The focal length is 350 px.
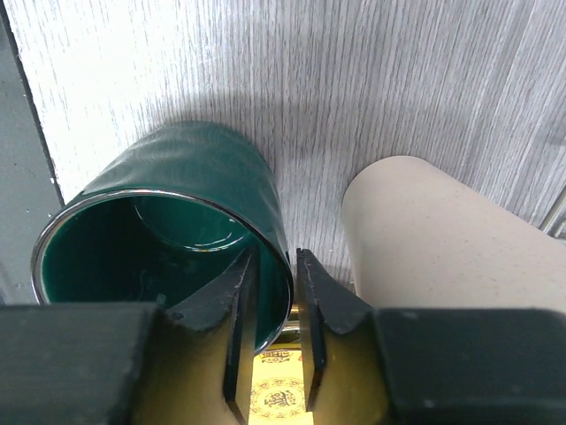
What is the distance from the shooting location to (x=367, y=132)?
0.597 feet

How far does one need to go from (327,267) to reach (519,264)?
14.2 cm

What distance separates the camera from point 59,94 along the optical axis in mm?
163

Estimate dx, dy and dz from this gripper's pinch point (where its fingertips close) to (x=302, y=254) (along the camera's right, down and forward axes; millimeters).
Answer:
(10, -2, -21)

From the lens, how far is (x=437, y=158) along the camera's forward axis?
7.56 inches

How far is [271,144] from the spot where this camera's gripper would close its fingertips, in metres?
0.063

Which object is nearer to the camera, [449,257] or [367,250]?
[449,257]

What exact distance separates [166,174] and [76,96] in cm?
9.2

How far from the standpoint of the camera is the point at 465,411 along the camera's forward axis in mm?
29

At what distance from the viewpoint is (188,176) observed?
11.3cm

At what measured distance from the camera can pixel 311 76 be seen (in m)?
0.166

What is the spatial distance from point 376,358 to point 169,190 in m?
0.081

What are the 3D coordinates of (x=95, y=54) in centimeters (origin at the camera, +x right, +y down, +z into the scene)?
(-8.5, -7.1, 15.5)

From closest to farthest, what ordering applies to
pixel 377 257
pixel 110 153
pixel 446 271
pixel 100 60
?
pixel 446 271 < pixel 377 257 < pixel 100 60 < pixel 110 153

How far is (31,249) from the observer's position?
8.14 inches

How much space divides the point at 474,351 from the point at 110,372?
0.033 meters

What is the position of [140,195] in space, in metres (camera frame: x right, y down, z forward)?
(-0.042, -0.005, 0.102)

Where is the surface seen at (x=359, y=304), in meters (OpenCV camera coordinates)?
(0.018, 0.022, 0.084)

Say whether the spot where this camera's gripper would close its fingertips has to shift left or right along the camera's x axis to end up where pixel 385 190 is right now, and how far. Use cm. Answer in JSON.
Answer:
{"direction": "right", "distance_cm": 4.8}

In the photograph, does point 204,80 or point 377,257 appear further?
point 204,80

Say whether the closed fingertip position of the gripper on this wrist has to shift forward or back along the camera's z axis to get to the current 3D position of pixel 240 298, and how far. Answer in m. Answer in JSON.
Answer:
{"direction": "back", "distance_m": 0.060}

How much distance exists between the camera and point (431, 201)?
133 millimetres

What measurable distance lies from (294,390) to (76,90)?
0.235 meters

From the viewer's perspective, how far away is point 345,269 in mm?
229

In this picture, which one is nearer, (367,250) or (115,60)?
(367,250)

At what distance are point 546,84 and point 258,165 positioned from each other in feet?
0.499

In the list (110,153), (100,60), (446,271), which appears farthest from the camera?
(110,153)
